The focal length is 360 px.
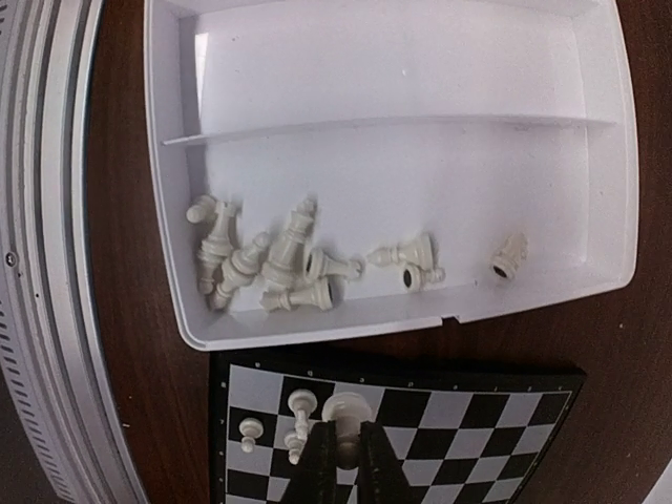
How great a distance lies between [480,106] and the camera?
0.19 metres

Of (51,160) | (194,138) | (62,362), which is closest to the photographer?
(194,138)

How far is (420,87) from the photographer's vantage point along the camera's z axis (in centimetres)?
18.2

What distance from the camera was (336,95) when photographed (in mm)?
180

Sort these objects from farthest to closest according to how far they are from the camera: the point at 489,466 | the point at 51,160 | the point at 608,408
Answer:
the point at 608,408 → the point at 489,466 → the point at 51,160

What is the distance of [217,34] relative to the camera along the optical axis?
0.17 metres

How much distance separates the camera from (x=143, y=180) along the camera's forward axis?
185 mm

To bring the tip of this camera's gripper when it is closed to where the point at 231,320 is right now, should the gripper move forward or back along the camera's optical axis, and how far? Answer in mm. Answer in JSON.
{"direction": "forward", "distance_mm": 98}

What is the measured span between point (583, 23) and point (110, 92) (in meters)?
0.31

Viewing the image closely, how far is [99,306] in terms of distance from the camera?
200 mm

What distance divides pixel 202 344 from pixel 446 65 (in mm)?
203

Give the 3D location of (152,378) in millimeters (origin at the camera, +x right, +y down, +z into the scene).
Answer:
(-132, 90, 214)

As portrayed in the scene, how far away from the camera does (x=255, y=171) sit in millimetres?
186

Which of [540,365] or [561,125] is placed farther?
[540,365]

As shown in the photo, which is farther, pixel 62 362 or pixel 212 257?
pixel 62 362

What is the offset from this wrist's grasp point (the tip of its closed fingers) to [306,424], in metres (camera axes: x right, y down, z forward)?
(-0.024, 0.054, 0.111)

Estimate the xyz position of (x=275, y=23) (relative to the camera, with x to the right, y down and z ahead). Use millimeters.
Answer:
(-36, -125, 168)

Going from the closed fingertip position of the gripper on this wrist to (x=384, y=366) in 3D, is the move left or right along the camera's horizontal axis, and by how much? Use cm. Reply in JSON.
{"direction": "right", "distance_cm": 2.5}

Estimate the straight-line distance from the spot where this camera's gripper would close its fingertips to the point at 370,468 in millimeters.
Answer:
24

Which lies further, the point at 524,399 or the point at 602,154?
the point at 524,399

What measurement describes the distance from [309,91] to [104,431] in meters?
0.30

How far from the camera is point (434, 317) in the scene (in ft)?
0.57

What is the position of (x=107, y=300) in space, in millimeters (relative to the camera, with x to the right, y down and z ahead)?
(-155, 34, 200)

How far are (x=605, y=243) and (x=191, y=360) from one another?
0.29m

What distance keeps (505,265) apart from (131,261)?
0.23 meters

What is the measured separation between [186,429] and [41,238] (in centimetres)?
17.4

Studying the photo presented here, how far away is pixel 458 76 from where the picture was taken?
182 mm
